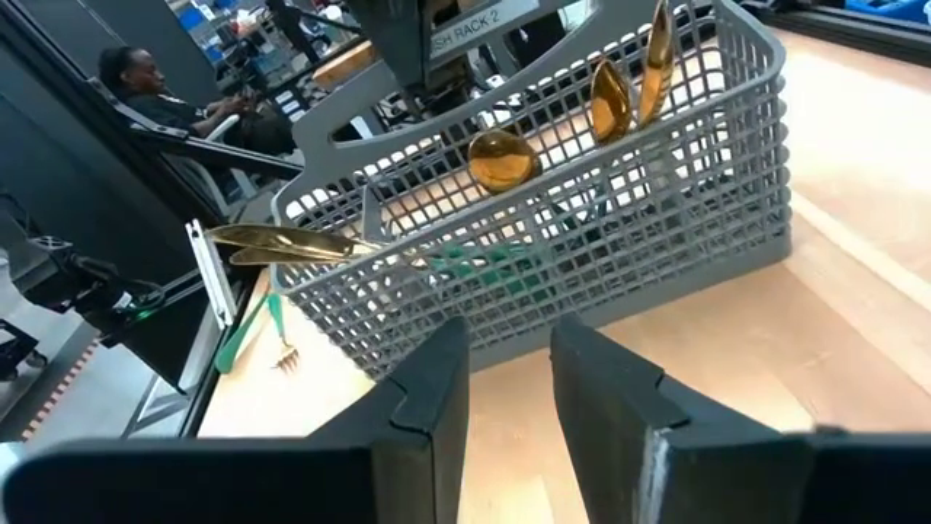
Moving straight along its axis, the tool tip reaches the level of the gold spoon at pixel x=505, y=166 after 17 cm.
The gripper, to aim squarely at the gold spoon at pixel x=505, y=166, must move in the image up.
